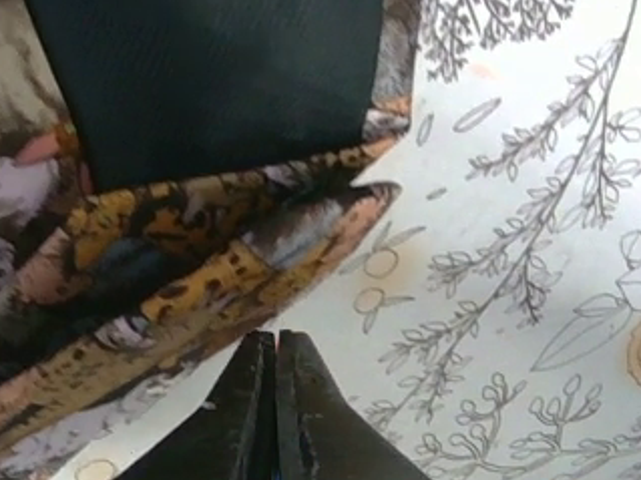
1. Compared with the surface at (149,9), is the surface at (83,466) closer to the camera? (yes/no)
No
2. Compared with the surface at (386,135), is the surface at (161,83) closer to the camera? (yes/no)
Yes
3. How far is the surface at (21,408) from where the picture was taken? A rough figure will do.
138 mm
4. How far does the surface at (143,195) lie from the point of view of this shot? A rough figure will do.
126 mm
